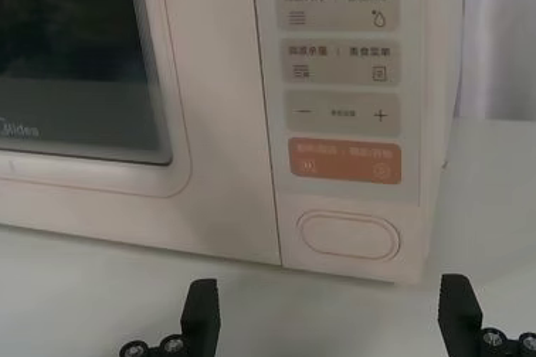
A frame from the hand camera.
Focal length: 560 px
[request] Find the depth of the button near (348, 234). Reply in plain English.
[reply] The estimated depth of the button near (348, 234) from the camera is 30.5 cm.
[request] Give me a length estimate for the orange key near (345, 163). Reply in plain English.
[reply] The physical length of the orange key near (345, 163) comes to roughly 5.8 cm.
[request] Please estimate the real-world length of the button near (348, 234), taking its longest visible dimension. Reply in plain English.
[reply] The actual length of the button near (348, 234) is close to 5.6 cm.
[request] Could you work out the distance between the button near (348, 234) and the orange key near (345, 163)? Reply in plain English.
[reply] The straight-line distance between the button near (348, 234) and the orange key near (345, 163) is 4.4 cm.
